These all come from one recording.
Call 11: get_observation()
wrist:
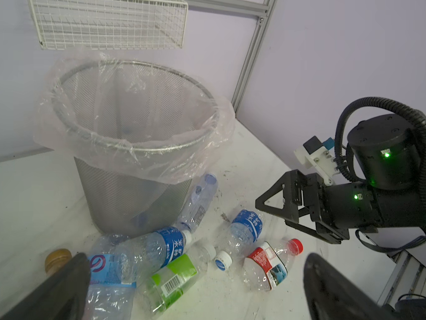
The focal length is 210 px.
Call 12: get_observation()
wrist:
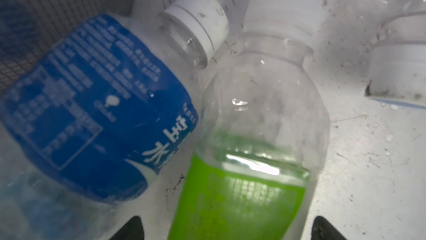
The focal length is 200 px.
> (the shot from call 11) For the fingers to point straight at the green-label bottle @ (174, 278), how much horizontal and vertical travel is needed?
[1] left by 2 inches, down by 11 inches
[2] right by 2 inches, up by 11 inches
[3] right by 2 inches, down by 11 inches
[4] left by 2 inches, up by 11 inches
[1] left by 2 inches, down by 11 inches
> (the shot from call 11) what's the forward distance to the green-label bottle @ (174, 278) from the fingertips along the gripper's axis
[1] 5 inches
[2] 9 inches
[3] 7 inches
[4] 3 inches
[3] 7 inches
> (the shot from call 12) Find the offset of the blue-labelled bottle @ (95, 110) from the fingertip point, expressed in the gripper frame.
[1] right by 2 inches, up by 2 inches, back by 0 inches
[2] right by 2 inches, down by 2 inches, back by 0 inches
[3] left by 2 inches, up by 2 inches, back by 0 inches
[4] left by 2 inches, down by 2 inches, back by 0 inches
[3] left by 2 inches, up by 2 inches, back by 0 inches
